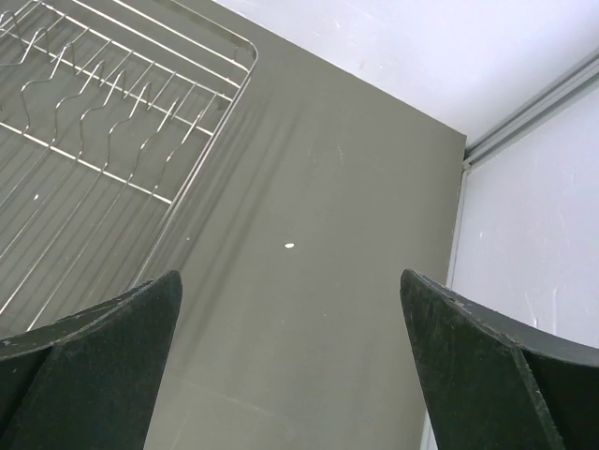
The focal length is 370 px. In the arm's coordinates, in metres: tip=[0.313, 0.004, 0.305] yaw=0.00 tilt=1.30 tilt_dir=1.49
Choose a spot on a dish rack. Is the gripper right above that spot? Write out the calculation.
Dish rack: at (119, 96)
Spot straight below the gripper: (211, 347)
Offset right in the image ≈ -0.150 m
Offset up in the image ≈ 0.303 m
Image right, in the arm's axes = (cos(yaw), sin(yaw)) = (cos(0.00), sin(0.00)) = (1.000, 0.000)
Image up, in the arm's axes = (-sin(yaw), cos(yaw)) = (0.000, 1.000)
Move = offset right × image right + offset up × image up = -0.150 × (1.000, 0.000) + 0.303 × (0.000, 1.000) = (-0.150, 0.303) m
Goal = tip + move = (0.313, 0.004) + (-0.150, 0.303) = (0.163, 0.307) m
Length of the move = √((-0.150)² + 0.303²) = 0.338 m
Lined up (within 0.02 m)? 0.338 ≥ 0.02, so no
